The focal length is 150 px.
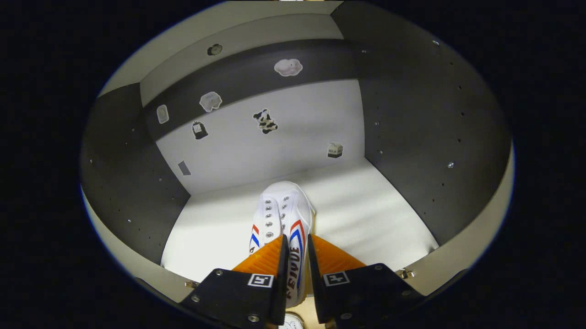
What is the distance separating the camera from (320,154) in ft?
1.055

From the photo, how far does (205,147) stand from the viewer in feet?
0.926

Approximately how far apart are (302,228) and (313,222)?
5.0 centimetres

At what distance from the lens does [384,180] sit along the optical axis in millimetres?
247

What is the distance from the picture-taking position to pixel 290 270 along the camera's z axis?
0.106 meters

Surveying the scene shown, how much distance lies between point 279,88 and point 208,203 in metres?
0.339

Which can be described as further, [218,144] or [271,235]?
[218,144]

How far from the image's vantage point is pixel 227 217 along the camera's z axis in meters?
0.258

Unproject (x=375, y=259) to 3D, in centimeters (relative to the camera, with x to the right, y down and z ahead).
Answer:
(10.9, 13.7, 13.2)

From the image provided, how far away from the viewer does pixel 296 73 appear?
0.700 feet

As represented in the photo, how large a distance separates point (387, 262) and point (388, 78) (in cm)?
29.0

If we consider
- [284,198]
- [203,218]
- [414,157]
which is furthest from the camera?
[203,218]

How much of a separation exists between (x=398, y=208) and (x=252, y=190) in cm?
30.2

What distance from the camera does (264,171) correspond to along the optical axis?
0.333 m

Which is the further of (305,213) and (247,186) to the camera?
(247,186)

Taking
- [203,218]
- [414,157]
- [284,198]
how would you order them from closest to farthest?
[414,157] < [284,198] < [203,218]

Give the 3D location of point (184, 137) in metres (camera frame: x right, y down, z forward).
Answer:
(-0.255, -0.081, 0.259)

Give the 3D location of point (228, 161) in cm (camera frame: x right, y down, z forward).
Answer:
(-15.1, -1.8, 30.9)

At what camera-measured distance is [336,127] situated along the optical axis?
0.285 meters

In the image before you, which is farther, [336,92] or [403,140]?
[336,92]

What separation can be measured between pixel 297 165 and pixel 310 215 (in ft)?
0.526

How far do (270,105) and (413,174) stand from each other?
28.0 centimetres

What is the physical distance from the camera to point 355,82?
223mm
